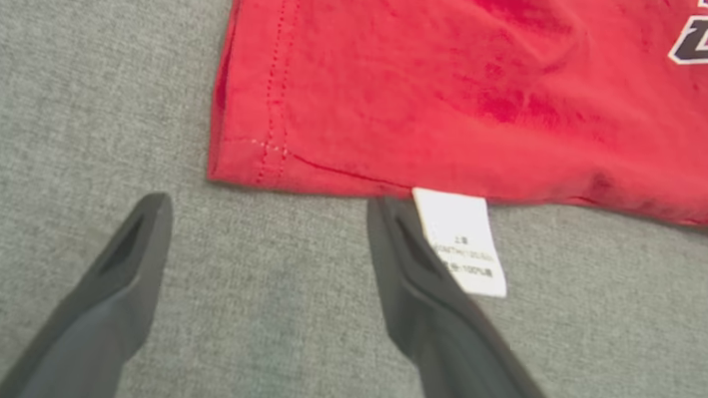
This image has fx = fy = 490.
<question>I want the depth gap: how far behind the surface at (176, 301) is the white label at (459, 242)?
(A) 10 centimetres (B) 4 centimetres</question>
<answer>(B) 4 centimetres</answer>
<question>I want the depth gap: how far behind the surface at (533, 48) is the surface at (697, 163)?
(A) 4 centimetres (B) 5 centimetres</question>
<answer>(B) 5 centimetres</answer>
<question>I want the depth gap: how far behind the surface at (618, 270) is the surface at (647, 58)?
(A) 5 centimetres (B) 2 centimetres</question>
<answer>(A) 5 centimetres</answer>
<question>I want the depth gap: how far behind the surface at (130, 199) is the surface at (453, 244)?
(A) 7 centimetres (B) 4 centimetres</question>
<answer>(B) 4 centimetres</answer>
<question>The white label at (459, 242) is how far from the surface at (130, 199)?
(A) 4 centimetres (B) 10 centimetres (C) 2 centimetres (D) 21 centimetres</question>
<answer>(B) 10 centimetres</answer>
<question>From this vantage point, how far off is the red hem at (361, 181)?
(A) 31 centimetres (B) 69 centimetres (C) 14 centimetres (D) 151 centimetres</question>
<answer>(C) 14 centimetres</answer>
